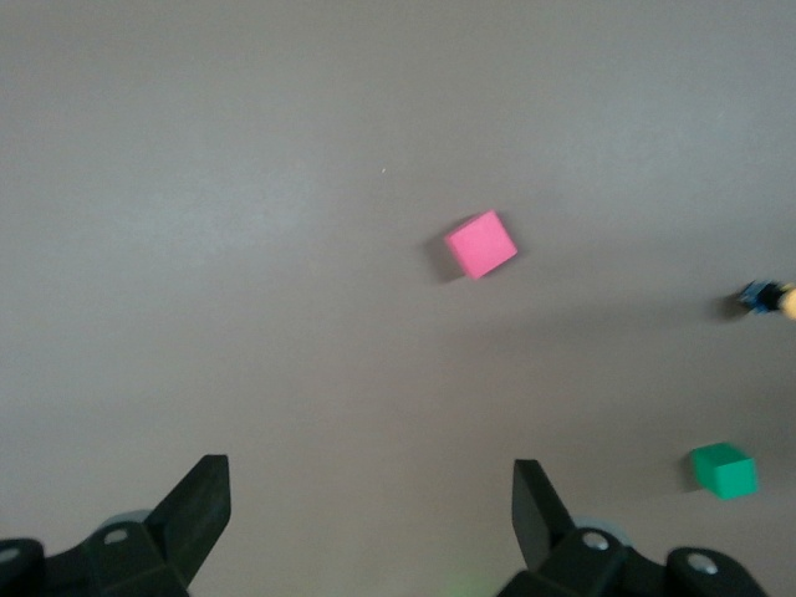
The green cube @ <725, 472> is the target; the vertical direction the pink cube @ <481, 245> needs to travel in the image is down.
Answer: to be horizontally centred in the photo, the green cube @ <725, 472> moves left.
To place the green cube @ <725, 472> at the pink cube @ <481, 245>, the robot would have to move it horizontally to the left in the image.
